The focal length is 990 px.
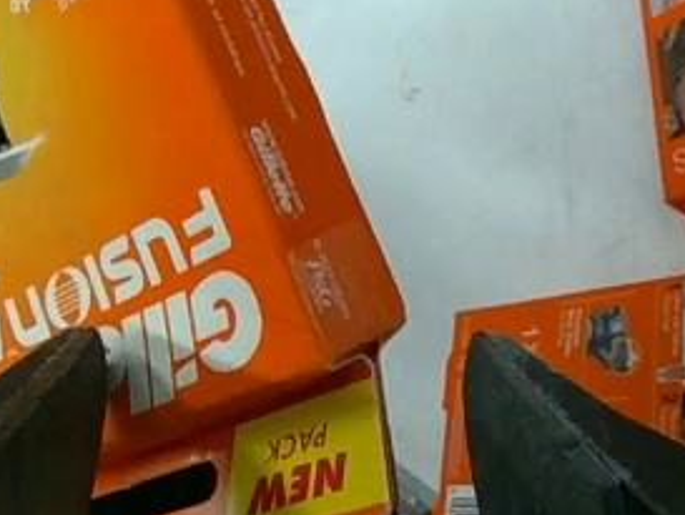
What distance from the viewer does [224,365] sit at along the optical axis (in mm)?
138

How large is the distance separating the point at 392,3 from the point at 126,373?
1.192 ft

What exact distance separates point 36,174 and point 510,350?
76 mm

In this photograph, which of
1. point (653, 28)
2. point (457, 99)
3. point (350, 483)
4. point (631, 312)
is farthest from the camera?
point (457, 99)

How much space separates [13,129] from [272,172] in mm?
46

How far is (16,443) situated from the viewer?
0.339 ft

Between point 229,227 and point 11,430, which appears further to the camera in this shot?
point 229,227

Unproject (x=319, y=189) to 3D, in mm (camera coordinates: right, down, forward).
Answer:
(-3, -10, 139)

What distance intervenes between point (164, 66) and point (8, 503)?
62 millimetres

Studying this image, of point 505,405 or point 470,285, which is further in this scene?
point 470,285

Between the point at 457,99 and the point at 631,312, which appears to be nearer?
the point at 631,312

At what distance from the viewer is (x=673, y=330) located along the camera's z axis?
27.8 cm

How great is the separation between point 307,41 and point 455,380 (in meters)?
0.26

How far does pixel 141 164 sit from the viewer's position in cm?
14.0

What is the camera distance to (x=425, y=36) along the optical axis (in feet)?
1.48

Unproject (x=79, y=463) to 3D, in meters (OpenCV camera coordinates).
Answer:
(-0.036, 0.028, 0.133)

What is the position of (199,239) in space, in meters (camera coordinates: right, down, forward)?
(-0.020, -0.003, 0.137)

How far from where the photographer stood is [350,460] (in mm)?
133

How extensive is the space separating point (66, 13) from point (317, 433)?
0.07 meters

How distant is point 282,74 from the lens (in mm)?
140

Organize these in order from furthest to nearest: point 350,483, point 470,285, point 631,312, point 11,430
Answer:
point 470,285 → point 631,312 → point 350,483 → point 11,430

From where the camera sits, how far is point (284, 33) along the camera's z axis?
5.64 inches

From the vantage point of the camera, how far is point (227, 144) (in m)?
0.13
